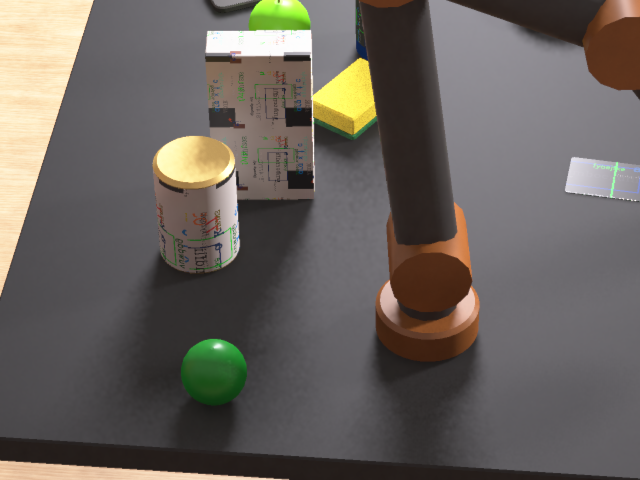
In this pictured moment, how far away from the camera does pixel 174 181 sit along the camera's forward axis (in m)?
1.881

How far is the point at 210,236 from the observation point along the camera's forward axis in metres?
1.919

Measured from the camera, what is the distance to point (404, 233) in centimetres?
178.9

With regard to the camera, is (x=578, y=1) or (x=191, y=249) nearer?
(x=578, y=1)

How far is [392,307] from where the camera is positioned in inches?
73.31

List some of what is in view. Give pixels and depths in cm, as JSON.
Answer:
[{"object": "sponge", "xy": [346, 102], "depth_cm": 209.5}, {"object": "ball", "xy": [214, 372], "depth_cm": 178.7}]

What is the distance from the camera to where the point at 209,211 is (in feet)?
6.231

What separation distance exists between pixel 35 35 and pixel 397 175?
70.33 inches

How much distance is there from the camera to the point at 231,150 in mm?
1988

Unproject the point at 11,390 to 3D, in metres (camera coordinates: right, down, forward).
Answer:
(-0.268, 0.131, 1.842)

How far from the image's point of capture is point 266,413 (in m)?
1.817

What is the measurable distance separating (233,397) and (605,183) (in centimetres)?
45.8

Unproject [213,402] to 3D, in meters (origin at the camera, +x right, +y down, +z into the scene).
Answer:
(-0.091, 0.138, 1.801)

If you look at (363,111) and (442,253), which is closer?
(442,253)

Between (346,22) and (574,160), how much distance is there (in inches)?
12.69

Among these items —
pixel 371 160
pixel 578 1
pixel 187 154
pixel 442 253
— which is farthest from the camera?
pixel 371 160

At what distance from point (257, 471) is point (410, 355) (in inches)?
6.83

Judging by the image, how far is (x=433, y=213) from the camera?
5.804 feet
